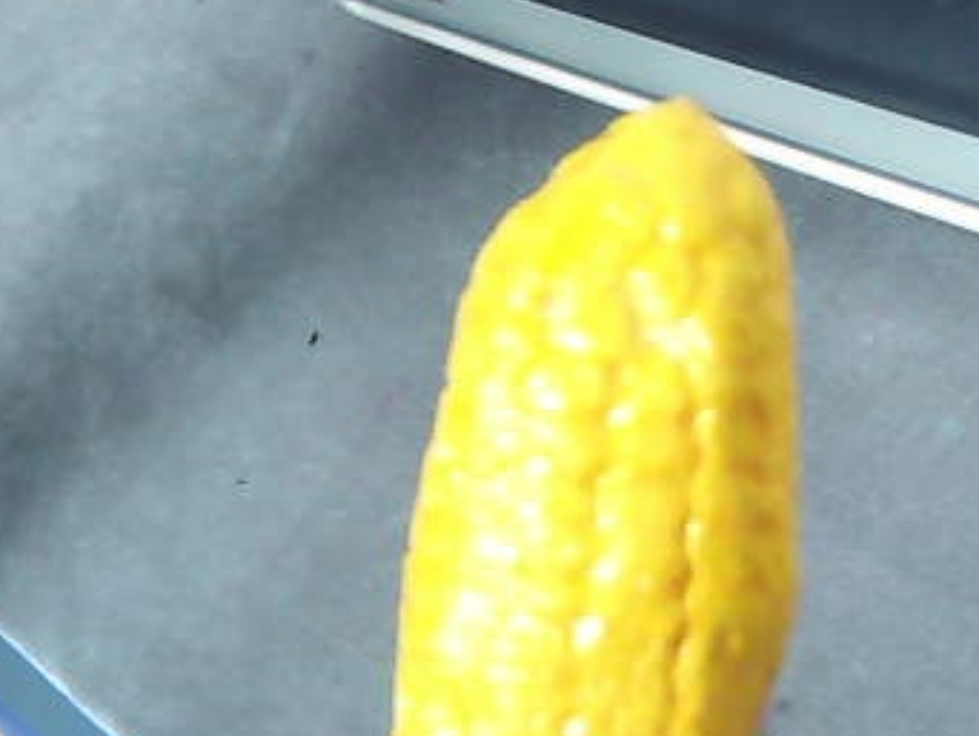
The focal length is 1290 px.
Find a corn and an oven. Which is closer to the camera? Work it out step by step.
Corn: at (596, 519), depth ~ 10.6 cm
Oven: at (785, 1), depth ~ 31.6 cm
Comparison: 10.6 < 31.6
Closer to the camera: corn
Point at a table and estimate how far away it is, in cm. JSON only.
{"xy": [67, 233], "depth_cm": 53.9}
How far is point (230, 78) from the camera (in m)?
0.532
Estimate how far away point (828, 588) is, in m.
0.376
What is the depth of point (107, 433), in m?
0.496
